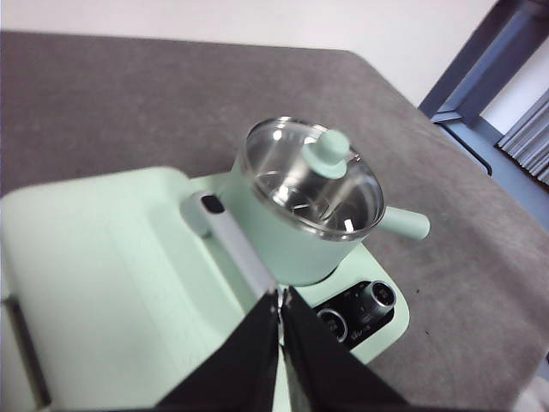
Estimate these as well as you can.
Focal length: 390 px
i need the depth for the surface at (321, 44) Around 1011 millimeters.
What's the distance from my viewpoint to the surface at (165, 367)? Around 265 millimeters.
What's the 3D distance the surface at (371, 396) to the surface at (165, 367)? Around 230 millimeters.
